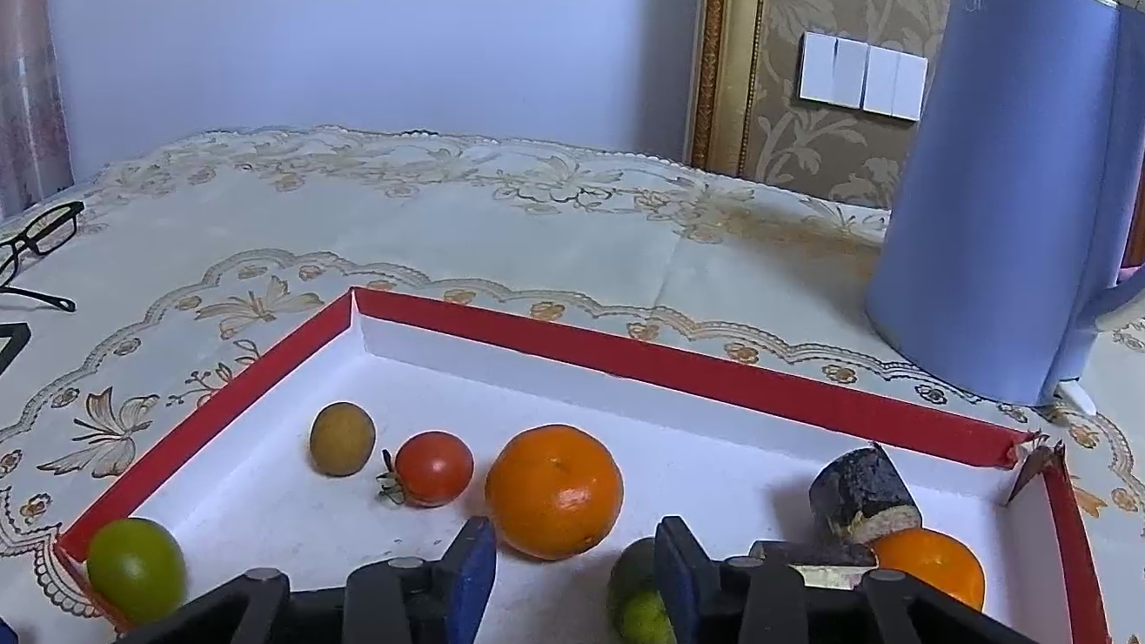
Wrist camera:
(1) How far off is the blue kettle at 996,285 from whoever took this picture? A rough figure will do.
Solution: About 28 centimetres.
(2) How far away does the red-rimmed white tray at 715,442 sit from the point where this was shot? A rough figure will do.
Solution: About 26 centimetres.
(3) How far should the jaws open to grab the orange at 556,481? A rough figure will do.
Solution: About 4 centimetres.
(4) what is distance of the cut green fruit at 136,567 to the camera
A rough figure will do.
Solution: About 16 centimetres.
